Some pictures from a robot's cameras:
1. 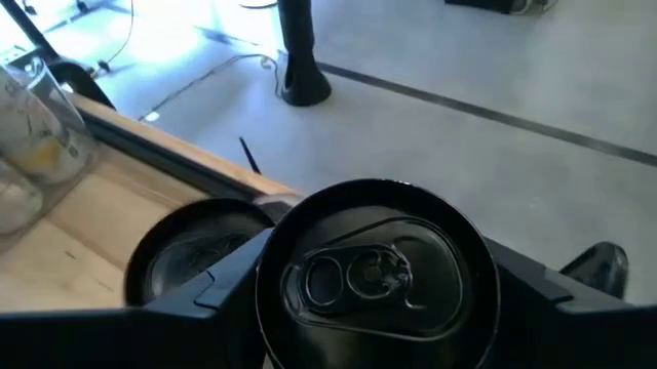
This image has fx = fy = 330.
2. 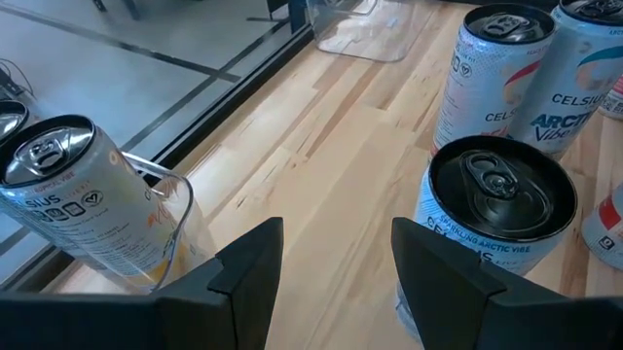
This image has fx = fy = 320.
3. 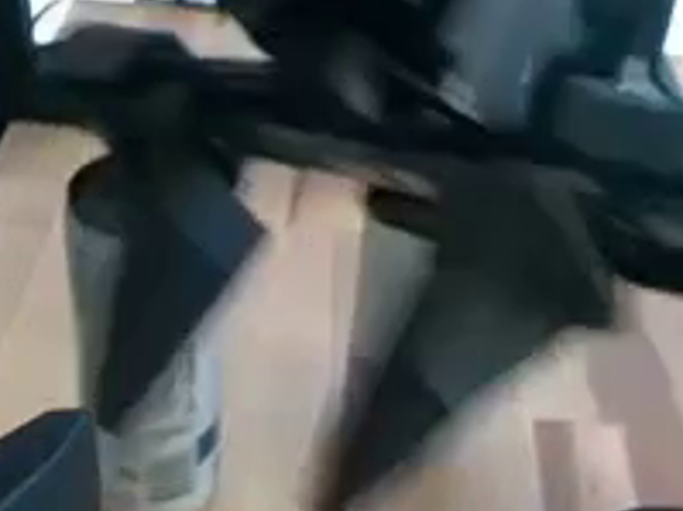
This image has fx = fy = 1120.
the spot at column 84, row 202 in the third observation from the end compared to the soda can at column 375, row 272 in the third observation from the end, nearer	the soda can at column 375, row 272 in the third observation from the end
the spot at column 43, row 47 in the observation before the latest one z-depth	9 ft
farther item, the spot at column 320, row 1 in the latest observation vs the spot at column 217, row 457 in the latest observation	the spot at column 217, row 457 in the latest observation
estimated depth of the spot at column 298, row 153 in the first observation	5 ft
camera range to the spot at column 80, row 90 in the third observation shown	1 ft
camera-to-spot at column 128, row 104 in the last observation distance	1 ft
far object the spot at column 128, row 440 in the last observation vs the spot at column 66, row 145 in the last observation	the spot at column 66, row 145 in the last observation
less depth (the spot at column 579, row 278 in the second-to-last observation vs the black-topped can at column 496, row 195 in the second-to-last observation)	the black-topped can at column 496, row 195 in the second-to-last observation
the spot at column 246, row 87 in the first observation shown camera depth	6 ft
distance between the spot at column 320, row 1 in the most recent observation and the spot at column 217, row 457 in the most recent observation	1 ft
